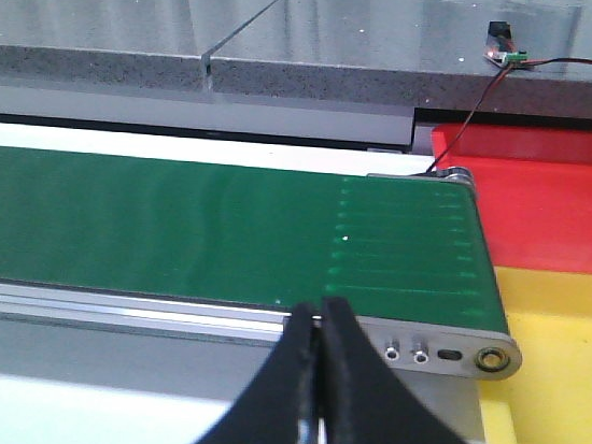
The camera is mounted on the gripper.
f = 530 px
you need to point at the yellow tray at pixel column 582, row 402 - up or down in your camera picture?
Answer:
down
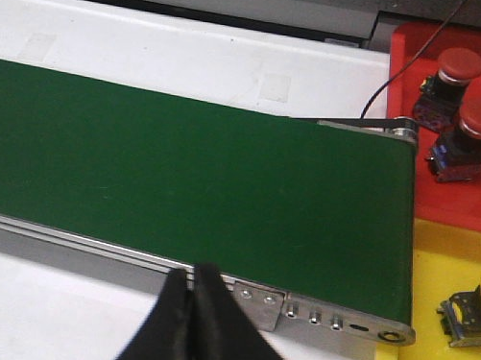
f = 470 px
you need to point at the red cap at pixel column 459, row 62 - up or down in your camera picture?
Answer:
up
